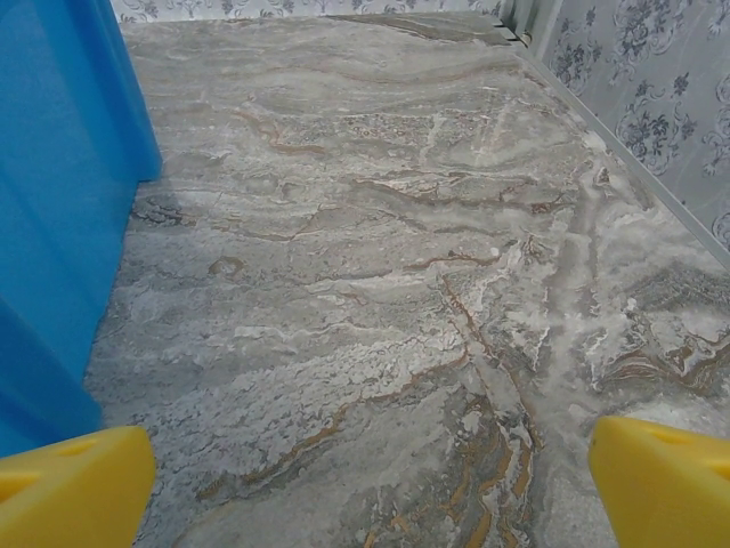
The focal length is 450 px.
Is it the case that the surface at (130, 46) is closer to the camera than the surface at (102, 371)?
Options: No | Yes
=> No
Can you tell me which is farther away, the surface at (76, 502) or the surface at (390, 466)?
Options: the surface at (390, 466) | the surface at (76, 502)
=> the surface at (390, 466)
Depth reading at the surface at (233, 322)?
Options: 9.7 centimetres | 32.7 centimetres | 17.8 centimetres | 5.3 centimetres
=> 17.8 centimetres
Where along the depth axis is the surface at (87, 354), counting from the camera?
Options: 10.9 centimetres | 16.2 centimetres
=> 16.2 centimetres
